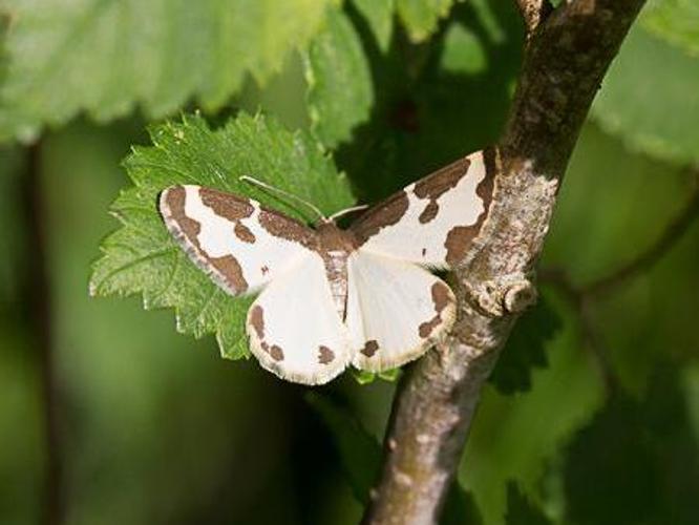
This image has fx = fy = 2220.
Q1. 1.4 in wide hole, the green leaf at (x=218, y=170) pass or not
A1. Yes

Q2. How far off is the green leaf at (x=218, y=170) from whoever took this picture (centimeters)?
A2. 17.6 cm

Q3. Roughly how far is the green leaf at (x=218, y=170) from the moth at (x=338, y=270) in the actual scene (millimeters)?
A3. 12 mm

